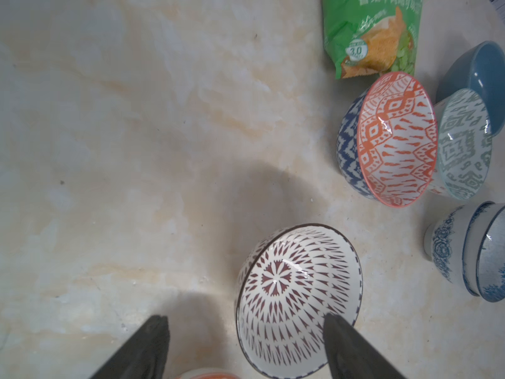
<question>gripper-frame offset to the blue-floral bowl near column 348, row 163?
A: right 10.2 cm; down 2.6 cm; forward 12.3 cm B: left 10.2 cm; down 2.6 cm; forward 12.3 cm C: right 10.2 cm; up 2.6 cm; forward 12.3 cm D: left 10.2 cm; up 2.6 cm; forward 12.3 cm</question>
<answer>C</answer>
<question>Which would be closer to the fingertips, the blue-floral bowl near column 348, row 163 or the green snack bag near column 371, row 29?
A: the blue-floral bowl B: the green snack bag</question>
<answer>A</answer>
